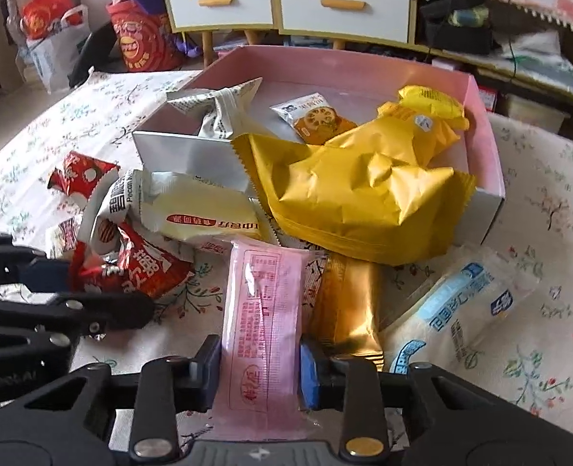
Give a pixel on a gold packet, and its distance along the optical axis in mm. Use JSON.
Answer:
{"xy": [350, 307], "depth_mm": 159}

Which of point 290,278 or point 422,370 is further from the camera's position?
point 290,278

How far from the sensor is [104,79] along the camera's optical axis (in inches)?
18.51

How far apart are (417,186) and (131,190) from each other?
5.95 inches

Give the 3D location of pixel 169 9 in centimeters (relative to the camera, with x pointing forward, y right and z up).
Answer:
(99.0, -37.1, 75.7)

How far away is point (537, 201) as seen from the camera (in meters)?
0.24

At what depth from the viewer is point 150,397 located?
2.74 inches

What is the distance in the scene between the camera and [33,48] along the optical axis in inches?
45.90

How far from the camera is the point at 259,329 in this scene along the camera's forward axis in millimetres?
130

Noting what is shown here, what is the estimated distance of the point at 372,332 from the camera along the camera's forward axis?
0.15m

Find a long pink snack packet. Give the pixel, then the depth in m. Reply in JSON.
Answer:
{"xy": [263, 313], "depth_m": 0.133}

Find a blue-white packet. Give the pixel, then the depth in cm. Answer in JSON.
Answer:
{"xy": [460, 307], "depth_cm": 15.4}

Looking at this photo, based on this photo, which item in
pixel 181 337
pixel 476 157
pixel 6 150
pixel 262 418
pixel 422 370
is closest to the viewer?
pixel 422 370

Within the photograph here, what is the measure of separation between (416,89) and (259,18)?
2.772 ft

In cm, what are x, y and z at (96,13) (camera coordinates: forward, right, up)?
(132.3, -88.2, 108.9)

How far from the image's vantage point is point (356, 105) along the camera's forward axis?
1.094 ft

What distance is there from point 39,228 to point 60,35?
4.788ft

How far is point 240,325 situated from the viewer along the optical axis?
13.0cm

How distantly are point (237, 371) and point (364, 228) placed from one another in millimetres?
82

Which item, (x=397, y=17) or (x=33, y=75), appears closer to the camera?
(x=397, y=17)
